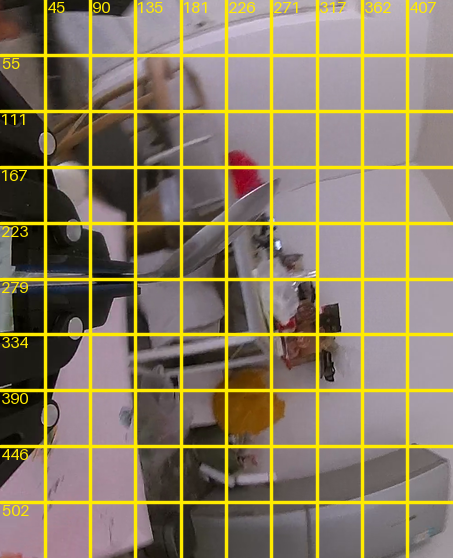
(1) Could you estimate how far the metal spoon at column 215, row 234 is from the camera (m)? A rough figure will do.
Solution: 0.1 m
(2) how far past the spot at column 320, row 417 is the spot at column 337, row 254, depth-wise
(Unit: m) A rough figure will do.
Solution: 0.4 m
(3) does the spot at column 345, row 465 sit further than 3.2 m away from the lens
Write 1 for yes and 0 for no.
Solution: 0
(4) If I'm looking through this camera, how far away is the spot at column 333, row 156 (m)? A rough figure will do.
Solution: 2.3 m
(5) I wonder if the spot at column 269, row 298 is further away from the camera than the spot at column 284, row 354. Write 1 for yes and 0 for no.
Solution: 0
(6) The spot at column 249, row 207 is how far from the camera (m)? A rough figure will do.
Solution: 0.1 m
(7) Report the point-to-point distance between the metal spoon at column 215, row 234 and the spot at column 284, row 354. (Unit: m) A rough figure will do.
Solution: 1.6 m
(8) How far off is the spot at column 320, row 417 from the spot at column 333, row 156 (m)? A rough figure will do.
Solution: 2.2 m
